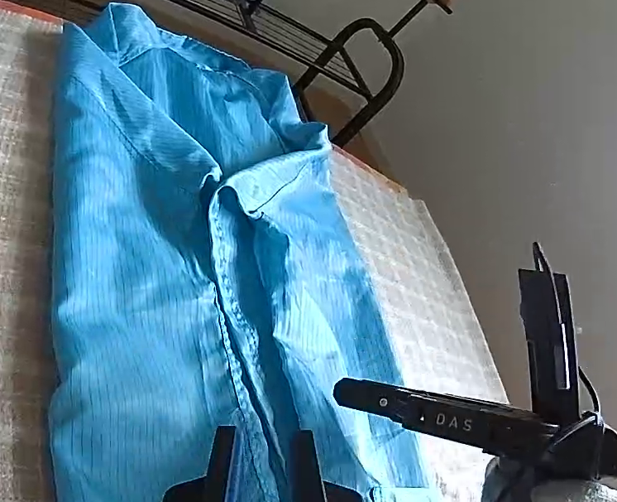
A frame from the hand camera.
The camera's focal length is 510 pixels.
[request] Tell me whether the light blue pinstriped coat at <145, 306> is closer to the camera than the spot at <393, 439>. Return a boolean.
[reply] true
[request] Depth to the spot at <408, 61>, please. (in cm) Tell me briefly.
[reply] That's 170.1 cm.
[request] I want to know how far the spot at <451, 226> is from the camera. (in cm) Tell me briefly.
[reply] Roughly 144.0 cm from the viewpoint.
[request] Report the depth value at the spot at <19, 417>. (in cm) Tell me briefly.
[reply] Somewhere near 22.4 cm.
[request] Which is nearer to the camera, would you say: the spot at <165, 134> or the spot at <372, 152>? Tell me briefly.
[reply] Going with the spot at <165, 134>.
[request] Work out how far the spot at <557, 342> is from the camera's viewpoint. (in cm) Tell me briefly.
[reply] Depth: 24.4 cm.
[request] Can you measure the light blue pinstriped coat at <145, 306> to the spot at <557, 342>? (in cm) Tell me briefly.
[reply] 24.6 cm
